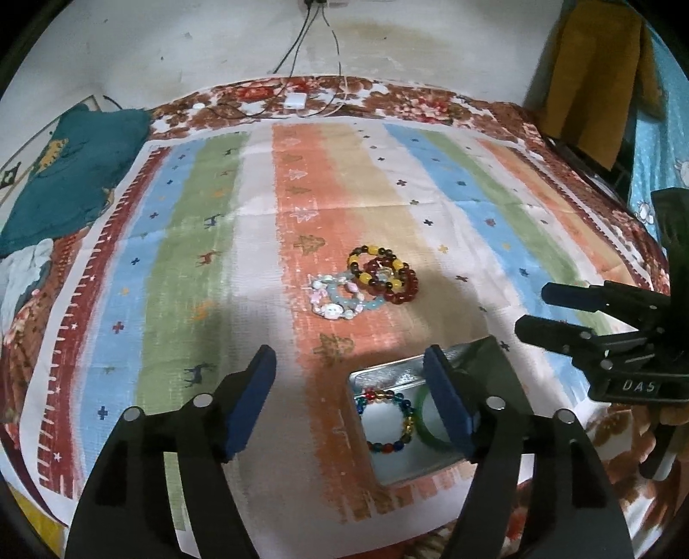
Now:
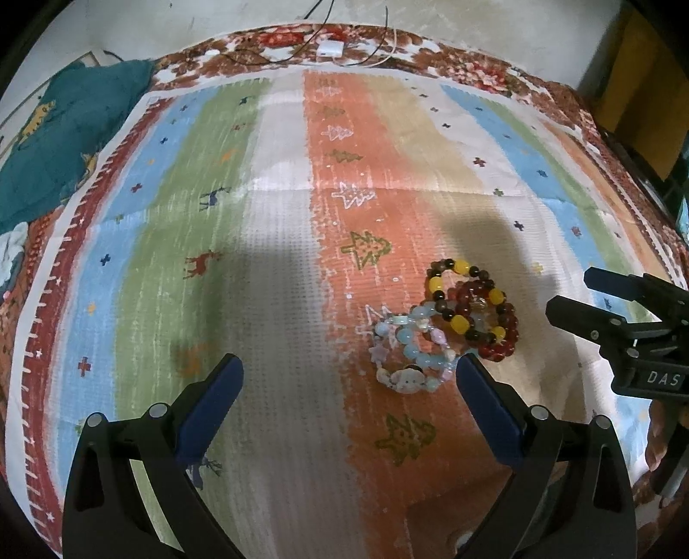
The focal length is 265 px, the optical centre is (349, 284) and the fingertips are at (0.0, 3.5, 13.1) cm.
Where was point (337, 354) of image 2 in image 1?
[290, 300]
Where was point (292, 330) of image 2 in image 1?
[262, 289]
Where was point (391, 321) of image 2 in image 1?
[322, 280]
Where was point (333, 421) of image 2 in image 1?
[285, 337]
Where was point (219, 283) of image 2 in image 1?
[220, 267]
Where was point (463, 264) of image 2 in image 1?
[374, 248]
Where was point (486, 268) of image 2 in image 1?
[393, 249]
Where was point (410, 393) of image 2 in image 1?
[334, 318]
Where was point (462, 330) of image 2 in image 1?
[366, 280]
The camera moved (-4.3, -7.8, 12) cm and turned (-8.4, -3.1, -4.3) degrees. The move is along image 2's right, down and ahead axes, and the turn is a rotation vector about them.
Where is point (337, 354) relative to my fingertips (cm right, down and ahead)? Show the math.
Same point in image 1: (290, 300)
Lens distortion: small
Corrected for the turn = (290, 300) rotated by (8.4, 3.1, 4.3) degrees = (305, 257)
Shift in y = 257 − 354 = -97 px
Pixels from centre = 257 − 284 = -27 px
Depth = (focal length × move down − pixels from centre × move ahead) / shift = (265 × (-7.8) − (-27) × 12) / (-97) = (-2067 − (-324)) / (-97) = -1743 / (-97) = 18.0 cm
Right of the camera = (x − centre x) × depth / focal length = (337 − 349) × 18.0 / 265 = -0.8 cm
Down from the camera = (y − centre y) × depth / focal length = (354 − 284) × 18.0 / 265 = 4.8 cm
From the fingertips = (right, down, depth) − fingertips = (-0.8, 4.8, 18.0) − (0.0, 3.5, 13.1) = (-0.8, 1.3, 4.9) cm
Between the fingers? no
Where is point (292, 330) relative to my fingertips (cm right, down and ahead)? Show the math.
Same point in image 1: (262, 289)
Lens distortion: small
Corrected for the turn = (262, 289) rotated by (8.4, 3.1, 4.3) degrees = (278, 244)
Shift in y = 244 − 330 = -86 px
Pixels from centre = 244 − 284 = -40 px
Depth = (focal length × move down − pixels from centre × move ahead) / shift = (265 × (-7.8) − (-40) × 12) / (-86) = (-2067 − (-480)) / (-86) = -1587 / (-86) = 18.5 cm
Right of the camera = (x − centre x) × depth / focal length = (292 − 349) × 18.5 / 265 = -4.0 cm
Down from the camera = (y − centre y) × depth / focal length = (330 − 284) × 18.5 / 265 = 3.2 cm
From the fingertips = (right, down, depth) − fingertips = (-4.0, 3.2, 18.5) − (0.0, 3.5, 13.1) = (-4.0, -0.3, 5.4) cm
Between the fingers? no
